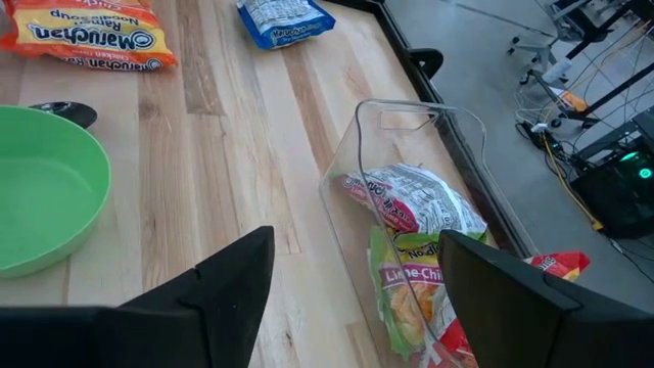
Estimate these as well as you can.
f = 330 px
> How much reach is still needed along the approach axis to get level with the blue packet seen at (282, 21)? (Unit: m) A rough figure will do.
0.38 m along the approach axis.
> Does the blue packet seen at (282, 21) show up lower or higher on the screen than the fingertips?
The blue packet seen at (282, 21) is higher in the image.
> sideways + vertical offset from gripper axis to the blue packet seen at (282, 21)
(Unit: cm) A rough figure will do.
Shift 7 cm left and 10 cm up.
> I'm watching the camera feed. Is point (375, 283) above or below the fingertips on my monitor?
In the picture, point (375, 283) is below the fingertips.
